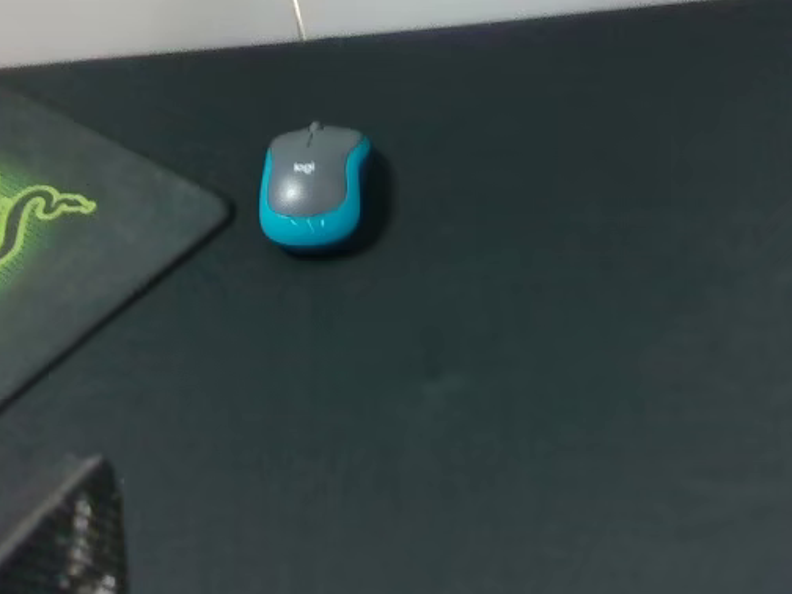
[INFO] the mouse observed depth (cm): 50
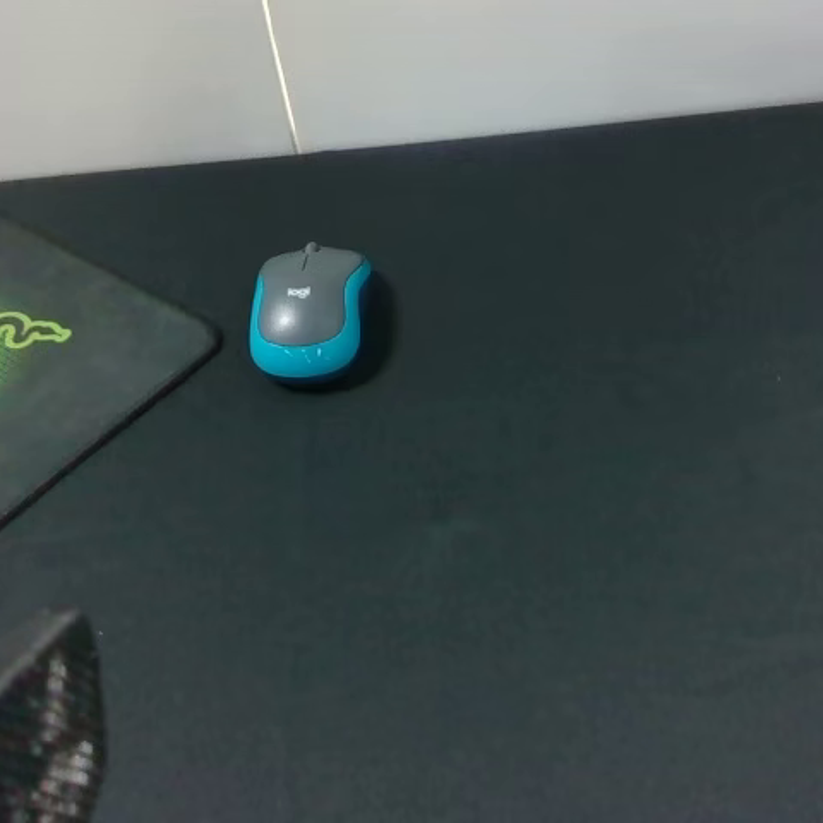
[INFO] the mouse observed depth (cm): 50
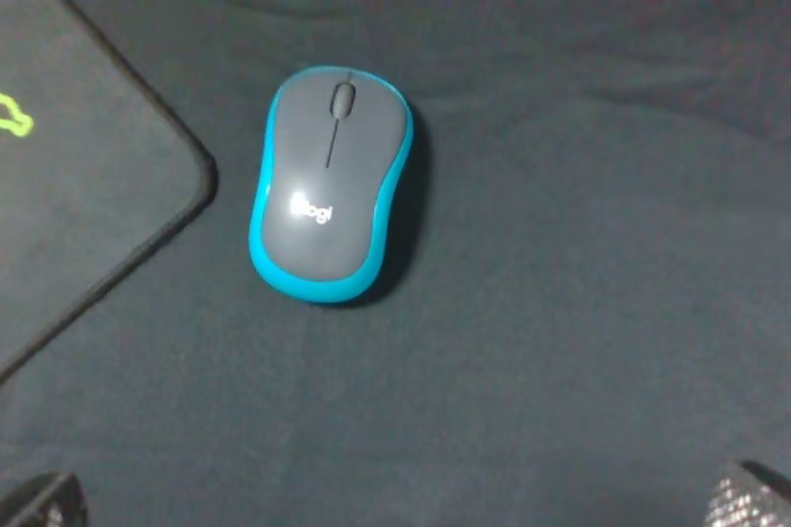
[INFO] the mouse observed depth (cm): 31
